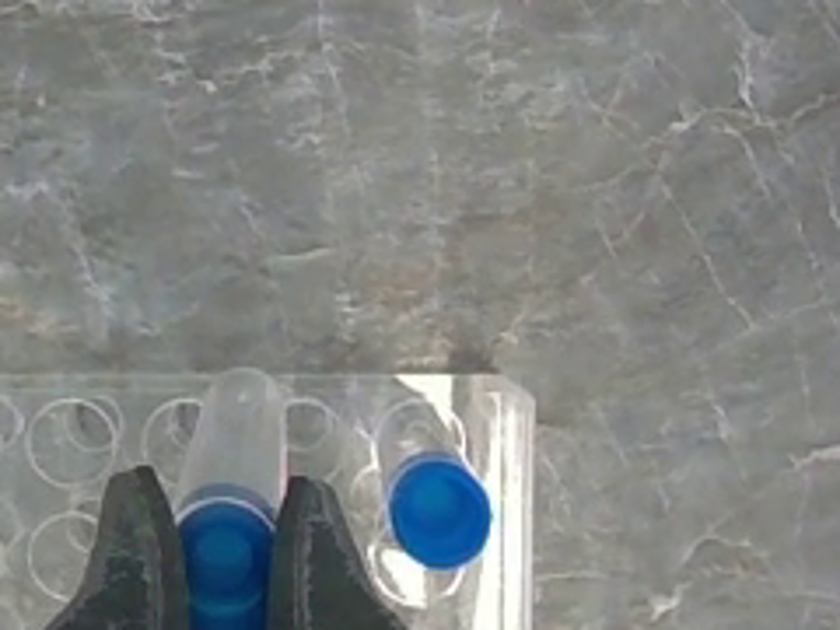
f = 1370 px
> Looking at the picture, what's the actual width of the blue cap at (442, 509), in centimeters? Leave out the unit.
1.3
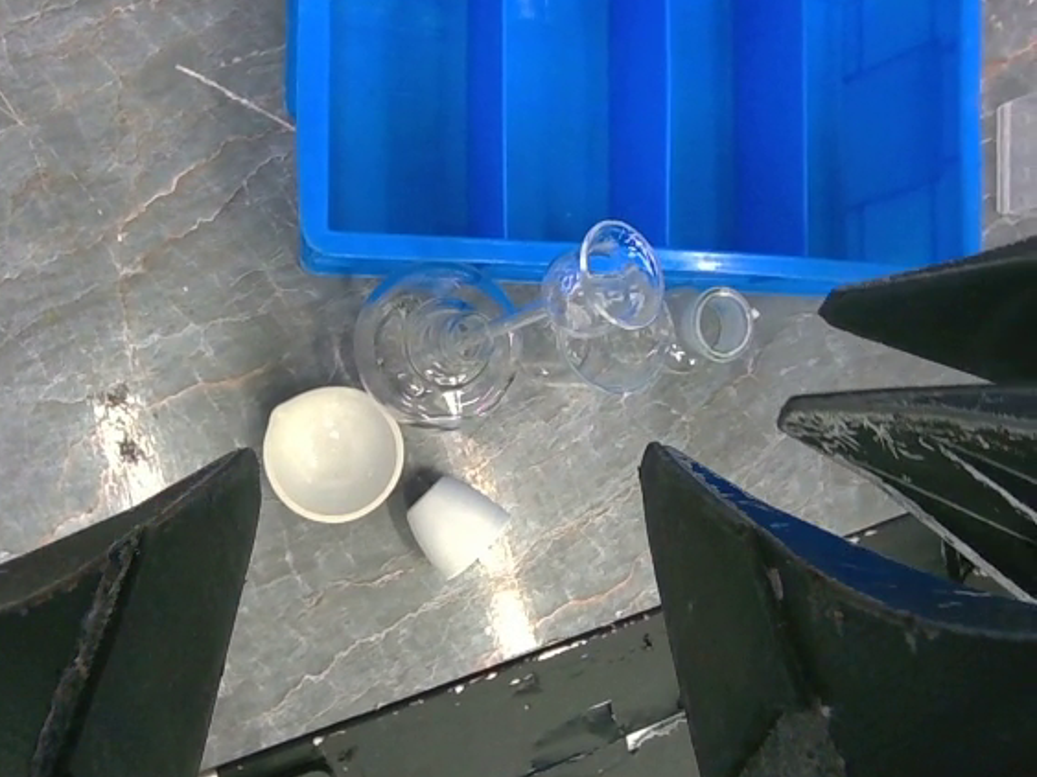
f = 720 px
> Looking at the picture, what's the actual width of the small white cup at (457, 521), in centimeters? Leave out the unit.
4.0
